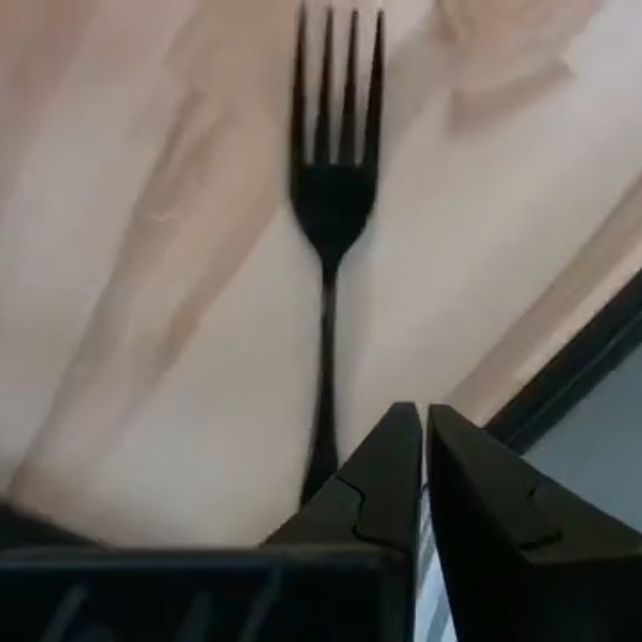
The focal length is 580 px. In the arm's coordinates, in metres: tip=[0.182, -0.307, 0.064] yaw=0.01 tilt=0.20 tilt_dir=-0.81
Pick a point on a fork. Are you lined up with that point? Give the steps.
Fork: at (332, 179)
Spot straight below the gripper: (372, 278)
Offset right in the picture: about -0.012 m
Offset up in the picture: about 0.030 m
Picture right, in the arm's axes = (cos(yaw), sin(yaw)) = (cos(0.01), sin(0.01)) = (1.000, 0.010)
Picture up, in the arm's axes = (-sin(yaw), cos(yaw)) = (-0.010, 1.000)
Move = offset right * picture right + offset up * picture up = -0.012 * (1.000, 0.010) + 0.030 * (-0.010, 1.000) = (-0.012, 0.030) m
New position = tip + move = (0.182, -0.307) + (-0.012, 0.030) = (0.170, -0.277) m
Length of the move = sqrt((-0.012)^2 + 0.030^2) = 0.032 m
Lined up (within 0.02 m)? 0.032 >= 0.02, so no
